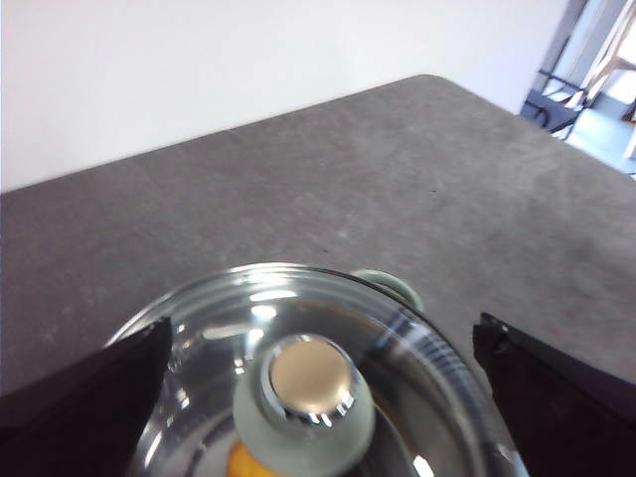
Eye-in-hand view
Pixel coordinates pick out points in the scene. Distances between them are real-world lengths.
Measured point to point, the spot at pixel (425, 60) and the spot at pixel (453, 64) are 132mm apart.
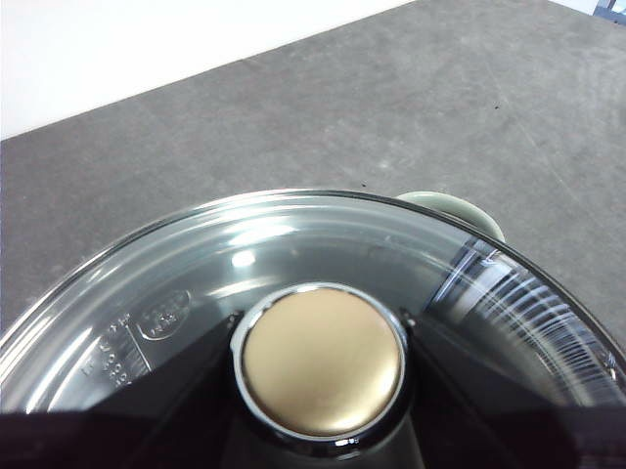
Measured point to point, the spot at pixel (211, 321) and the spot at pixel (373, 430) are 131mm apart.
